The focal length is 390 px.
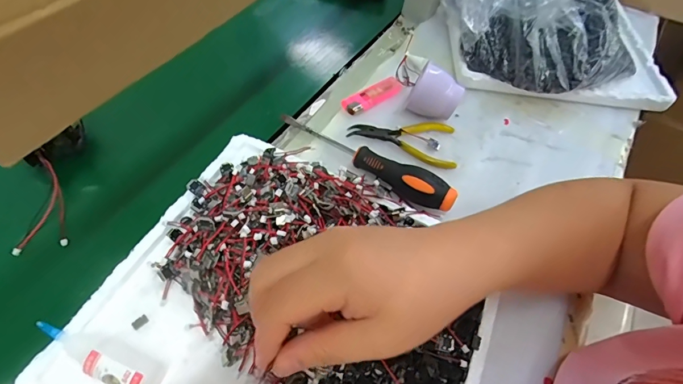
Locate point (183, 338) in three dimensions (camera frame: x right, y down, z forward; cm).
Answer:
(-11.4, 10.5, 28.0)

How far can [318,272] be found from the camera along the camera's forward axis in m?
0.19

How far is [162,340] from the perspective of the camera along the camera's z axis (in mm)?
277

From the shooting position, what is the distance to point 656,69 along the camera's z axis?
51.9cm

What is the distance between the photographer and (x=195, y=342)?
0.920ft

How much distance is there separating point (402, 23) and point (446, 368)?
17.78 inches

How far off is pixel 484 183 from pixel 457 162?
0.117 feet

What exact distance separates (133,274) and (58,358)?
0.07 metres

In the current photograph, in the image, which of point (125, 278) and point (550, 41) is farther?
point (550, 41)

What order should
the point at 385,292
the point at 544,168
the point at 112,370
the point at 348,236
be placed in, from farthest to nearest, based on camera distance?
the point at 544,168 > the point at 112,370 > the point at 348,236 > the point at 385,292

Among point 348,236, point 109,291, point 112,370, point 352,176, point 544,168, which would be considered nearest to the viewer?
point 348,236

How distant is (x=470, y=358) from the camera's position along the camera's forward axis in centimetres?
28.4

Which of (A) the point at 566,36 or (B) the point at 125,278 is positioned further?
(A) the point at 566,36

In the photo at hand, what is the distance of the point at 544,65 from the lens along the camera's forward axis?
0.45 metres

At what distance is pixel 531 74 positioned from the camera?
0.45 meters

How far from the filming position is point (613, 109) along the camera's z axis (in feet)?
1.63

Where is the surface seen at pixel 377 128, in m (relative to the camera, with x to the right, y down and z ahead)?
(0.039, -0.069, 0.419)

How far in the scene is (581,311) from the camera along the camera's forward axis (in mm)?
341

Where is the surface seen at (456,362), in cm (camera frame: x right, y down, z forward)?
(8.3, 12.3, 28.1)

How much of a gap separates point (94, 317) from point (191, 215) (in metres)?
0.10

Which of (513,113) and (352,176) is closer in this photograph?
(352,176)

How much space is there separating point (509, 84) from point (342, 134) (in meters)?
0.21

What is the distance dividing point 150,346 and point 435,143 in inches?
12.78
